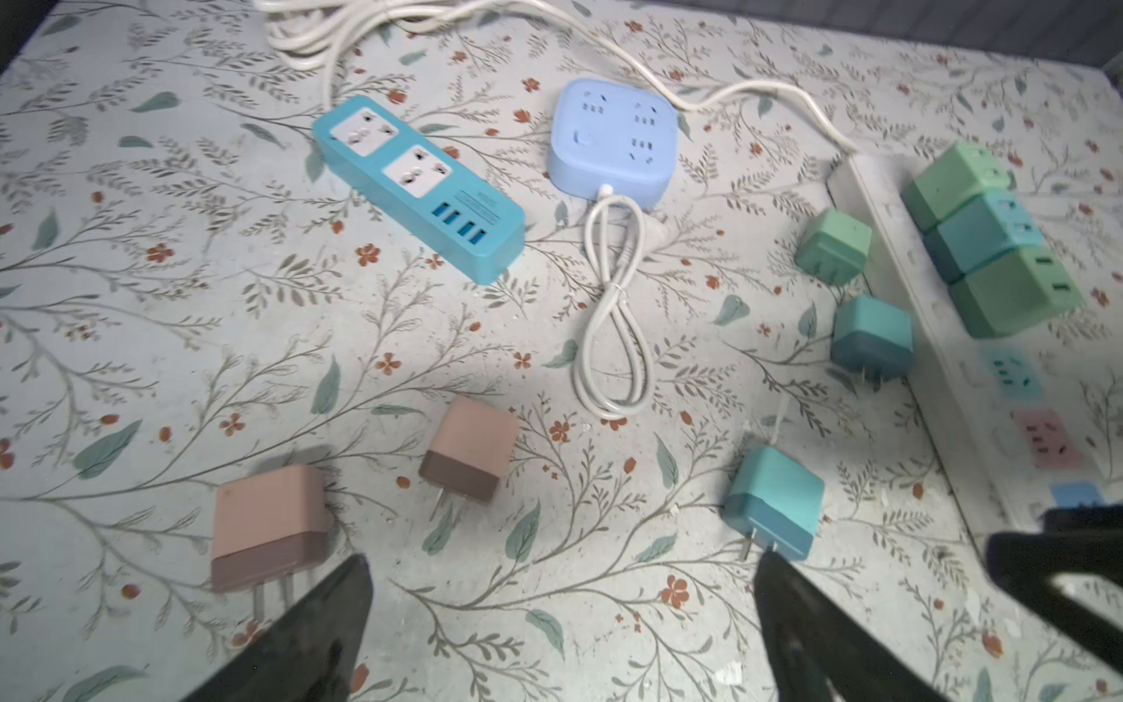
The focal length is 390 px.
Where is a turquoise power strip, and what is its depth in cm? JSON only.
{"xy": [465, 220], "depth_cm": 25.8}
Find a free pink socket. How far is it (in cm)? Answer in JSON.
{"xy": [271, 510], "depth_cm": 18.7}
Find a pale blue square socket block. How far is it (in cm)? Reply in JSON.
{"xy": [614, 137], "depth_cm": 30.4}
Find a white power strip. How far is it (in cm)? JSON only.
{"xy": [1003, 491], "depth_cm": 23.3}
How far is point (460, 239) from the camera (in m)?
0.252
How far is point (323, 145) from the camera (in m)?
0.273
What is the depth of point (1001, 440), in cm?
24.4
